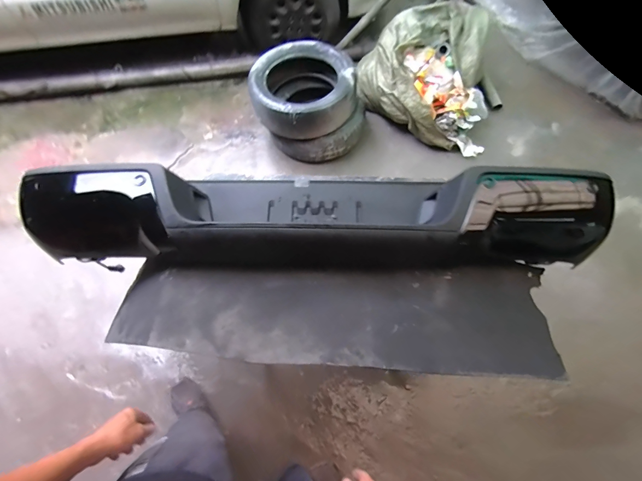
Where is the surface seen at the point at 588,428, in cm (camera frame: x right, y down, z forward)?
(96.6, 68.1, 114.1)

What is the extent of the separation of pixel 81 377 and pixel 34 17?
180.1 cm

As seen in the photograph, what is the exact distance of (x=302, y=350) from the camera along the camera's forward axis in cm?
76.9

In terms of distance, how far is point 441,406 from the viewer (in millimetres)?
1250

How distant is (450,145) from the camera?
1.775 meters

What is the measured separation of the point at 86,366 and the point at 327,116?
1514mm

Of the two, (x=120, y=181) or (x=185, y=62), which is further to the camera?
(x=185, y=62)

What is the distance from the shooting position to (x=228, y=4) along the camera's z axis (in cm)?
181.1

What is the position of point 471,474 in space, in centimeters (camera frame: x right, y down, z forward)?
(54.7, 85.4, 115.0)

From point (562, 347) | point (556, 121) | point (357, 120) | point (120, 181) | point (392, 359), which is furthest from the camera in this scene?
point (556, 121)

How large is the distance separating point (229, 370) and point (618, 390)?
1.501 metres

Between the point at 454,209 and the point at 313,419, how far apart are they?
964 mm

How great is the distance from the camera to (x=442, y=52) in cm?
176.3

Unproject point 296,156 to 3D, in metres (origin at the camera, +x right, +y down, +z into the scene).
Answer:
(-0.134, -0.450, 1.693)

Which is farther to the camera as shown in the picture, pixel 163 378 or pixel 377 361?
pixel 163 378

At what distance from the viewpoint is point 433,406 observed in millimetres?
1249

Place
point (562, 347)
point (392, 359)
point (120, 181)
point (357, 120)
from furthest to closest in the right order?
point (357, 120) → point (562, 347) → point (120, 181) → point (392, 359)

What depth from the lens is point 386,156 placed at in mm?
1796

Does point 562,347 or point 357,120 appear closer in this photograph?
point 562,347

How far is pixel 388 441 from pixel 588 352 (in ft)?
3.005

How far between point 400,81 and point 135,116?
1.552m

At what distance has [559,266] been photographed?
153.7cm

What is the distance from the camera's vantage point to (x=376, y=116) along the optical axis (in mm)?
1800
